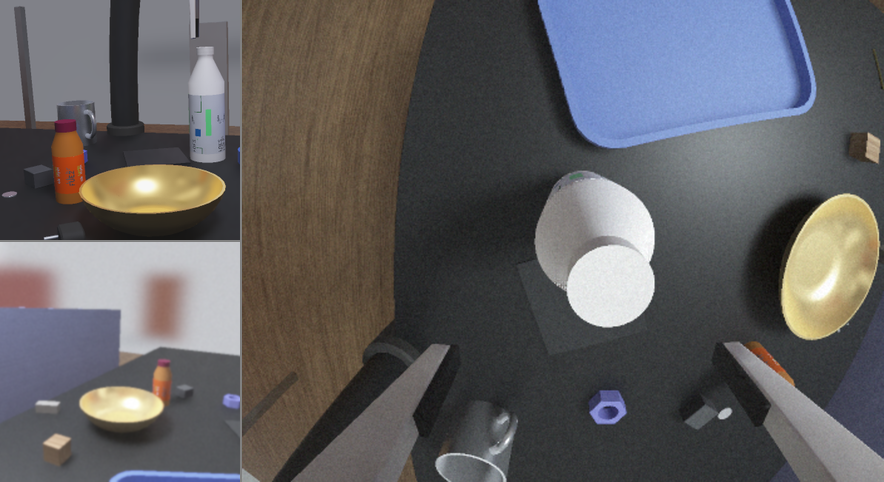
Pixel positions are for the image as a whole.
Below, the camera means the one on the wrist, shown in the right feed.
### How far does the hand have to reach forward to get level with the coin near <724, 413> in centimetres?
21.2cm

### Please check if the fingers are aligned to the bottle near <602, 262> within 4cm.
Yes

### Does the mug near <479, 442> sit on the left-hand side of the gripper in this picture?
Yes

